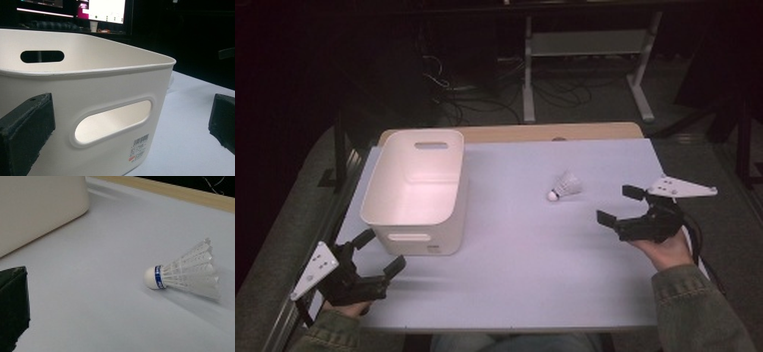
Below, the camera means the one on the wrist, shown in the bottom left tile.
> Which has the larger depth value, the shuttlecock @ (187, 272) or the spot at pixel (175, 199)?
The spot at pixel (175, 199).
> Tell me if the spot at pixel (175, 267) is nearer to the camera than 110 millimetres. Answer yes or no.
No.
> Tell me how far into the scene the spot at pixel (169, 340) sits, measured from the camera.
About 22.6 centimetres.
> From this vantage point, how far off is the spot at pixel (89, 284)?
About 29.9 centimetres.
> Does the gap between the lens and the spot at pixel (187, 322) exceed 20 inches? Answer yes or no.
No.
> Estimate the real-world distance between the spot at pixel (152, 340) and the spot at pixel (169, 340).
About 1.5 centimetres.
